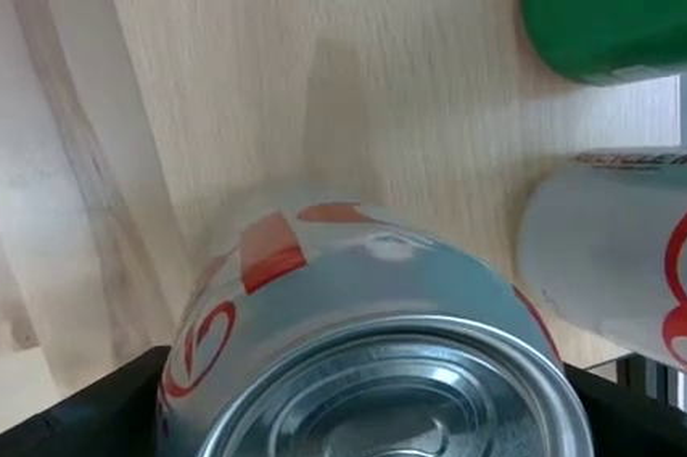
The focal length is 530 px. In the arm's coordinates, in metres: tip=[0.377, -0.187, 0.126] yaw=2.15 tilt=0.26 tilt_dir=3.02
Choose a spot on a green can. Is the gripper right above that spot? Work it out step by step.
Green can: at (631, 32)
Going straight down, the gripper lands at: (357, 374)
Error right in the picture ≈ 0.084 m
Error up in the picture ≈ 0.080 m
Picture right, in the arm's axes = (cos(yaw), sin(yaw)) = (cos(2.15), sin(2.15)) = (-0.547, 0.837)
Picture up, in the arm's axes = (-sin(yaw), cos(yaw)) = (-0.837, -0.547)
Move = error right · picture right + error up · picture up = 0.084 · (-0.547, 0.837) + 0.080 · (-0.837, -0.547) = (-0.113, 0.027) m
New position = tip + move = (0.377, -0.187) + (-0.113, 0.027) = (0.264, -0.160) m
Length of the move = √((-0.113)² + 0.027²) = 0.116 m
Lined up (within 0.02 m)? 0.116 ≥ 0.02, so no
